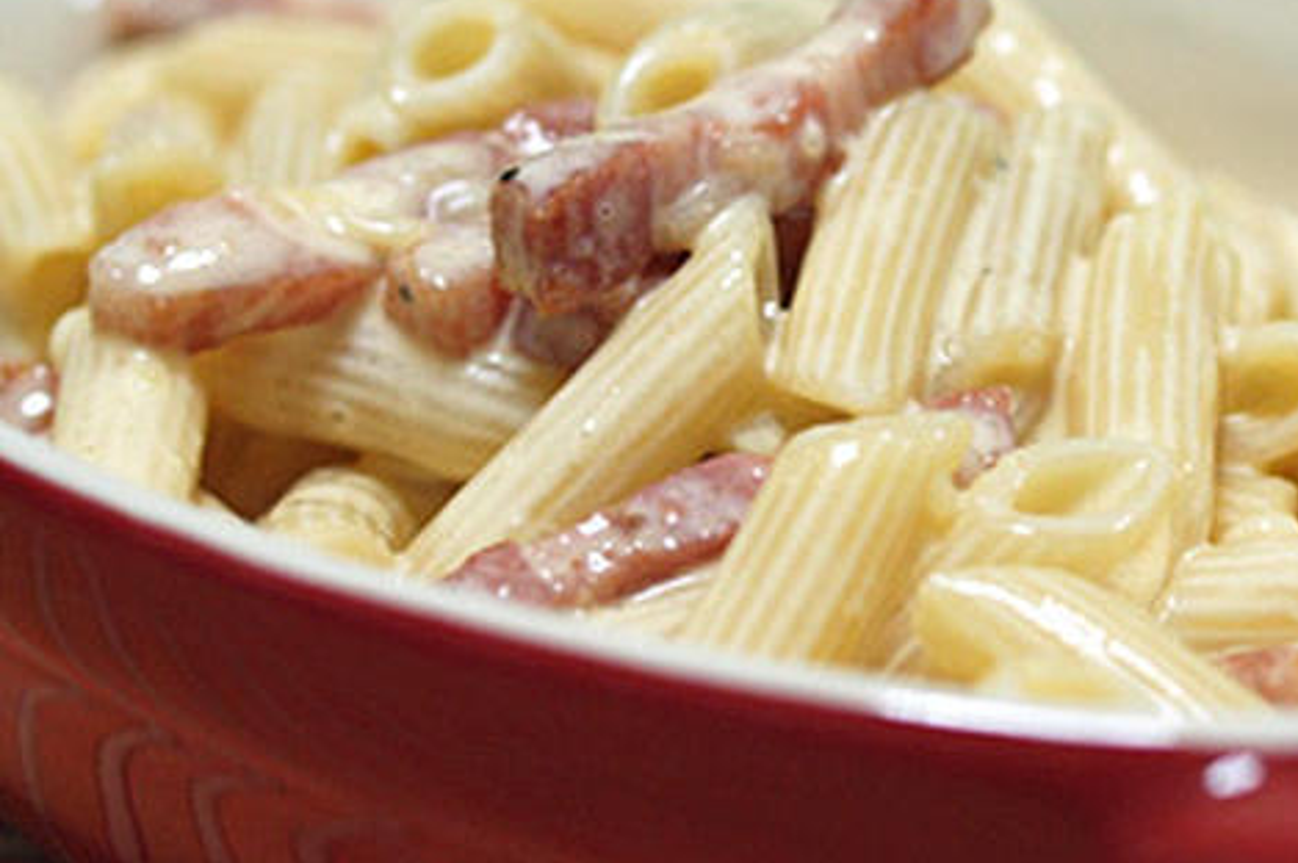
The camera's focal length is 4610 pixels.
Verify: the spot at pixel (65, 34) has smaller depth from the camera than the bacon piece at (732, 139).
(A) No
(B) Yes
(A) No

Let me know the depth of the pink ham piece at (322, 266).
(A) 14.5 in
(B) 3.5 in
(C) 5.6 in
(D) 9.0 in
(A) 14.5 in

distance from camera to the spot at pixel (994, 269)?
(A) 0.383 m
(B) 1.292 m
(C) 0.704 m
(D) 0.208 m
(A) 0.383 m

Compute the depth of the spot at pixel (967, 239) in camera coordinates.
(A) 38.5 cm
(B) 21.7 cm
(A) 38.5 cm

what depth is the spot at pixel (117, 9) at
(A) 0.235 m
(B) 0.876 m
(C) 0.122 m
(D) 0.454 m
(D) 0.454 m

